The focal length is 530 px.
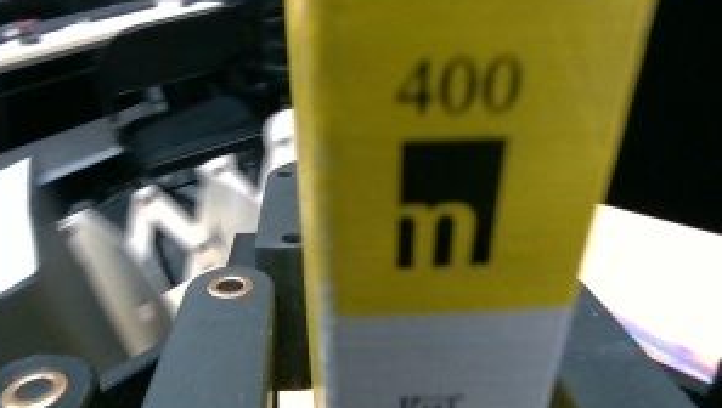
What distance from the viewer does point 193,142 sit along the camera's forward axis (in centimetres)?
146.3

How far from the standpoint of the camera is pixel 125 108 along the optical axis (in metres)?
1.88

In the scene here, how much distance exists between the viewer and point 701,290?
17.17 inches

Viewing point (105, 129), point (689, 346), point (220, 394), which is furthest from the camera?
point (105, 129)

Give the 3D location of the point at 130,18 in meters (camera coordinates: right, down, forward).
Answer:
(-0.690, -0.555, 1.529)

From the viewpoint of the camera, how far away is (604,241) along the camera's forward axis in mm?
504

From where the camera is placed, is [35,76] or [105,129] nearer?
[35,76]

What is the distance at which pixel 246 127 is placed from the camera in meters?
1.54

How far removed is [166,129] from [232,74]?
0.38 metres

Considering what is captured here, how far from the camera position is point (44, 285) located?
0.554ft

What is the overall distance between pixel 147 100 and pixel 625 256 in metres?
1.83

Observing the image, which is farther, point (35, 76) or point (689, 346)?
point (35, 76)

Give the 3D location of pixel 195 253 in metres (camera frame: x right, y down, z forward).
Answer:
(-0.121, 0.037, 0.377)

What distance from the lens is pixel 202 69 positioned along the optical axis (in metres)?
1.42

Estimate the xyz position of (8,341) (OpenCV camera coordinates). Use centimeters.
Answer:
(-11.4, 4.4, 16.0)

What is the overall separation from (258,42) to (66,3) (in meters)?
0.71

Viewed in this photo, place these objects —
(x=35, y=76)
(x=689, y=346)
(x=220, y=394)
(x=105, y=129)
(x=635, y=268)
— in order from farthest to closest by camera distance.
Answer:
1. (x=105, y=129)
2. (x=35, y=76)
3. (x=635, y=268)
4. (x=689, y=346)
5. (x=220, y=394)

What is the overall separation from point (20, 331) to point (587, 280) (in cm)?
42.1

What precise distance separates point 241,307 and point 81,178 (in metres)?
2.24

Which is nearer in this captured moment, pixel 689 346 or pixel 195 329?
pixel 195 329

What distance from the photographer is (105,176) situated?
81.84 inches

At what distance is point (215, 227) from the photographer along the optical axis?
37.9 centimetres
